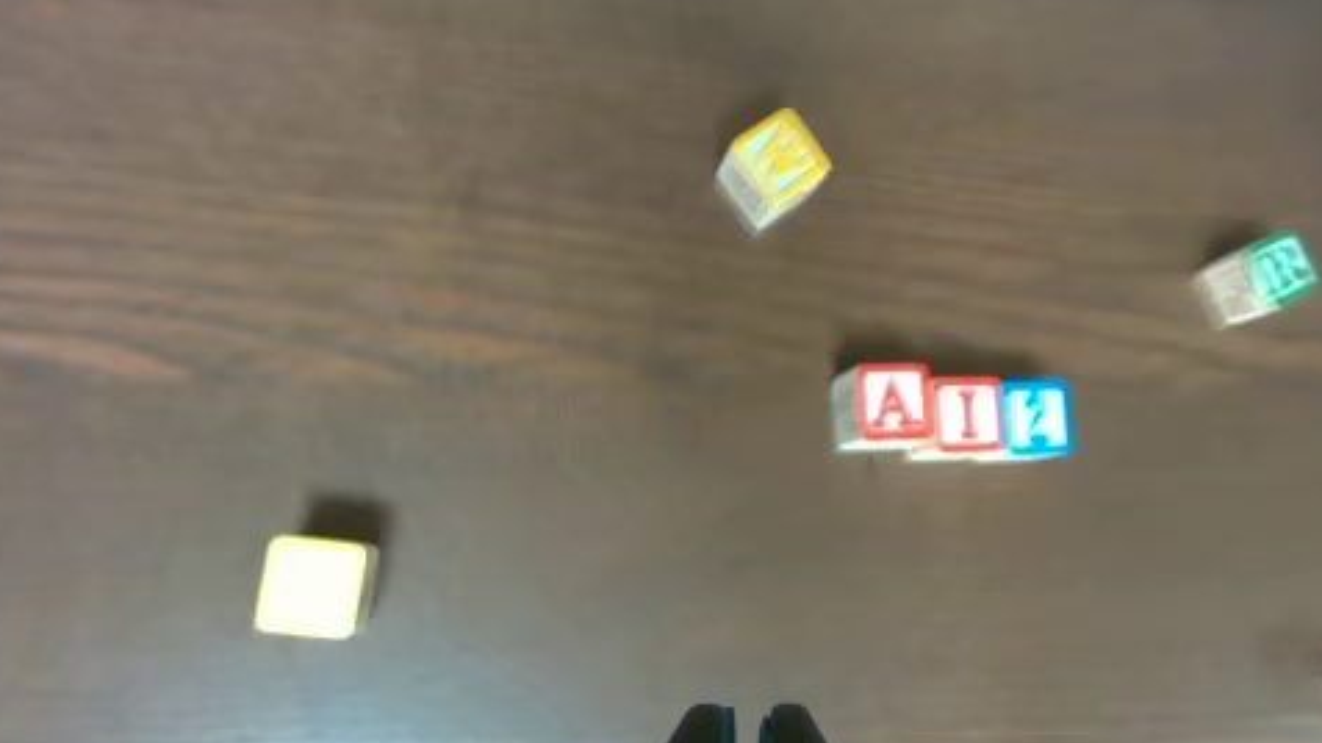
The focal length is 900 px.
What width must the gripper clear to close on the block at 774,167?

I'd say 40 mm.

